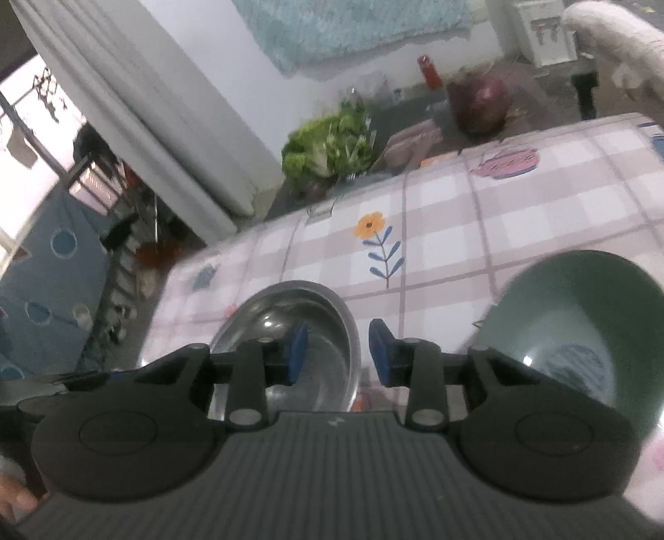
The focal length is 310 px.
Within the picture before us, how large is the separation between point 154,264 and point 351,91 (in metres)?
1.819

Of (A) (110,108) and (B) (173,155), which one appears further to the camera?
(B) (173,155)

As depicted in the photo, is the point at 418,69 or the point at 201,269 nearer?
the point at 201,269

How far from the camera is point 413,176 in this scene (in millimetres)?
334

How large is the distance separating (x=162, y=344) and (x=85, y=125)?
2.209 m

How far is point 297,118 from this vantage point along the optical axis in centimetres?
185.5

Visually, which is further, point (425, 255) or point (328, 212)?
point (328, 212)

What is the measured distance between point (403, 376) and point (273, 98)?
75.42 inches

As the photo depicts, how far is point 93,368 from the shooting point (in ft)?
5.559

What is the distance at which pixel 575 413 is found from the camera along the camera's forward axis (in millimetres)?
45

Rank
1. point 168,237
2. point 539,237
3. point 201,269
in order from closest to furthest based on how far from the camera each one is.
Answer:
point 539,237 < point 201,269 < point 168,237

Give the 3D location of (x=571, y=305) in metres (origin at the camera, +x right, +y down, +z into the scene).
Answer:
(0.126, 0.029, 0.129)

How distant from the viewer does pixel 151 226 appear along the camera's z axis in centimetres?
160.7

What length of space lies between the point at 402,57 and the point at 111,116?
1.612 metres

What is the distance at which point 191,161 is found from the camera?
56.74 inches

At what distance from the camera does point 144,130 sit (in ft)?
4.065

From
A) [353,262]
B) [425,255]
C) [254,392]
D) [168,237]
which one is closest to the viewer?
[254,392]

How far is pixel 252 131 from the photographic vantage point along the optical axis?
150.9cm

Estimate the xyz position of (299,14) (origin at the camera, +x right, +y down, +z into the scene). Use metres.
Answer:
(-0.219, -1.373, 1.387)

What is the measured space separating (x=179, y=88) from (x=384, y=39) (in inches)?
45.45

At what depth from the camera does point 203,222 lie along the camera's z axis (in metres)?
1.564

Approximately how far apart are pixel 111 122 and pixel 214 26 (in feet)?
2.597

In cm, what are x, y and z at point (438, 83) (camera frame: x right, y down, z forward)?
(55.6, -92.9, 145.1)
